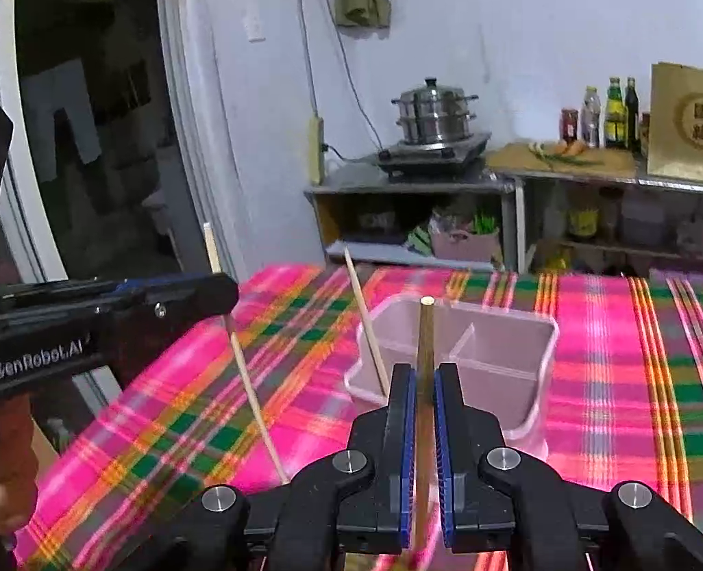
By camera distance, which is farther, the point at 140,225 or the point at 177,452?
the point at 140,225

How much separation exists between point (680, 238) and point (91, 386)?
1913mm

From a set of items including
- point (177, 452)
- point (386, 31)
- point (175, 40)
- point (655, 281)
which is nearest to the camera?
point (177, 452)

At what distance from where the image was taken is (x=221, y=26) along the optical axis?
1.060 m

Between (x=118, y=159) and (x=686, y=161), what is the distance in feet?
10.725

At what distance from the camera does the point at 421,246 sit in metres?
1.400

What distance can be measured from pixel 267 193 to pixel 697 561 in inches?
54.71

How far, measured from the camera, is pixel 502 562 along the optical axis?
251 millimetres

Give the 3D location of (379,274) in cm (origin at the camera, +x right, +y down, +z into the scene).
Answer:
(4.7, -1.9, 71.3)

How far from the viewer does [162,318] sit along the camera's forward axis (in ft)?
0.493

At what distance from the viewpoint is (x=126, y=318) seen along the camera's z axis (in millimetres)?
125

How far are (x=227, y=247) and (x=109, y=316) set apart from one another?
1296mm

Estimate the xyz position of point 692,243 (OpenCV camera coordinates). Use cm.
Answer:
(115.2, -13.8, 109.1)

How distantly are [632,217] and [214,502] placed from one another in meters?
1.529

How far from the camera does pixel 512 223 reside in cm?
115.9

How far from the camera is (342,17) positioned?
4.705 ft

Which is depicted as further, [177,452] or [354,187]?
[354,187]

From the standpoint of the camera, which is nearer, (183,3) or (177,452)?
(177,452)

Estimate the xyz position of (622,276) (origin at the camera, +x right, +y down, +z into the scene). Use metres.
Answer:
(1.000, -0.029, 1.337)

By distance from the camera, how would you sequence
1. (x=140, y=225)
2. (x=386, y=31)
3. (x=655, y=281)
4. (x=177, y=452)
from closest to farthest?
(x=177, y=452) < (x=655, y=281) < (x=386, y=31) < (x=140, y=225)

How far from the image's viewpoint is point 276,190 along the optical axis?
1367 millimetres

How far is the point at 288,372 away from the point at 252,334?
0.125 m

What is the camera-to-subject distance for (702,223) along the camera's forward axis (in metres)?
1.050
